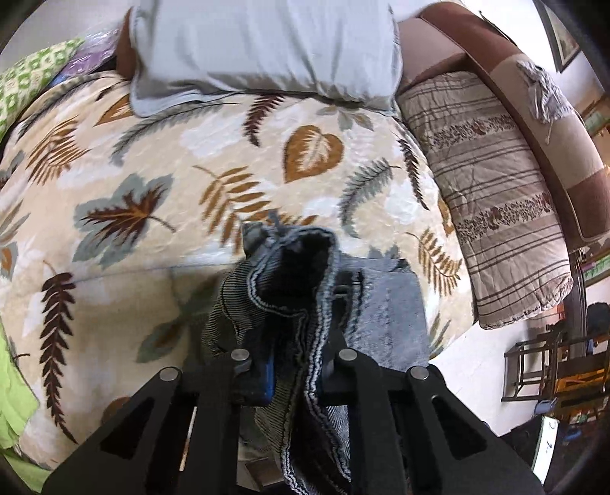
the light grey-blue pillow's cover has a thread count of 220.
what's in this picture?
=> a black gripper is holding a piece of dark grey fabric over a bed covered with a leaf-patterned sheet.
How far apart are point [162, 237] and the bed near [153, 152] in real space, point to point?
=> 142 millimeters
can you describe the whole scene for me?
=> a gripper is handling some dark grey cloth above a bed with a cream sheet printed with brown, orange and grey-green leaves. there's a light grey-blue pillow at the top and a striped brownish cushion on the right, next to a brown and beige padded piece of furniture. a wooden chair and a pale floor show at the right edge.
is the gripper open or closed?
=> it's partly closed, with the grey fabric bunched between its jaws.
Tell me how far into the scene point [273, 181] sits, measured from the camera.
=> 341 millimeters
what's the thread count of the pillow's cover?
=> 220 thread count
